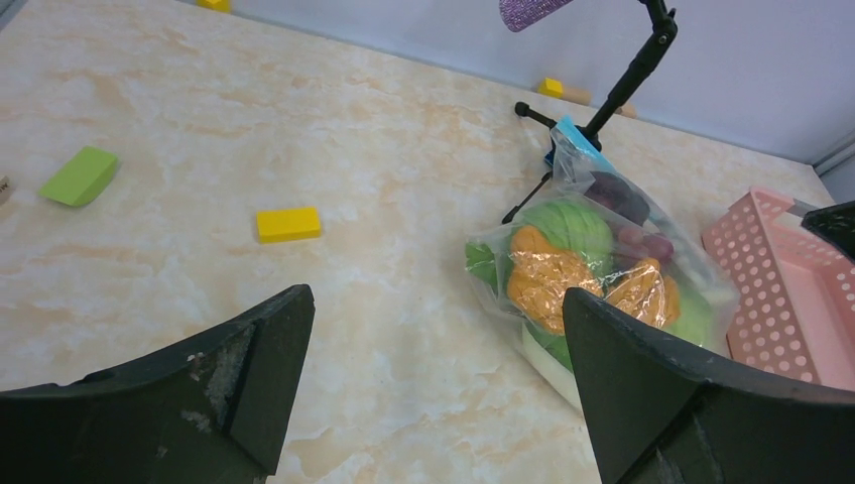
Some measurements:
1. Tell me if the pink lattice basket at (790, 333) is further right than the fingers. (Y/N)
Y
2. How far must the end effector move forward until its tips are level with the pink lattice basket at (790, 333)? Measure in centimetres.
roughly 11.1 centimetres
